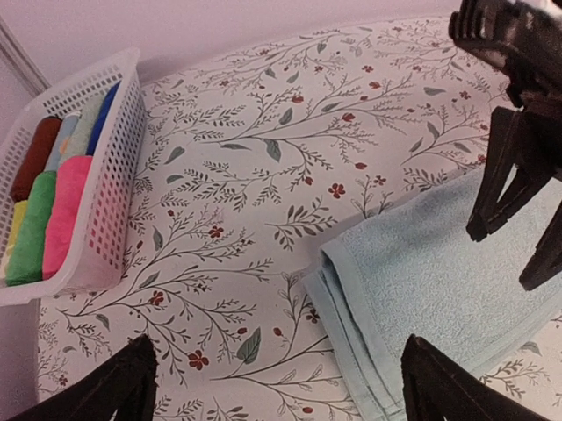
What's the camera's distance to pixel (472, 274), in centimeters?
Roughly 22.2cm from the viewpoint.
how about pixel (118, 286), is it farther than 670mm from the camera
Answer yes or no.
No.
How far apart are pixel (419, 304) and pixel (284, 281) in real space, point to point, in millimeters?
I get 118mm.
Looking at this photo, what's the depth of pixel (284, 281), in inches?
10.2in or so.
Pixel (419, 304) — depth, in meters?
It's roughly 0.221m from the lens.
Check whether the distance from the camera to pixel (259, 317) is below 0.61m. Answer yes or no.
Yes.
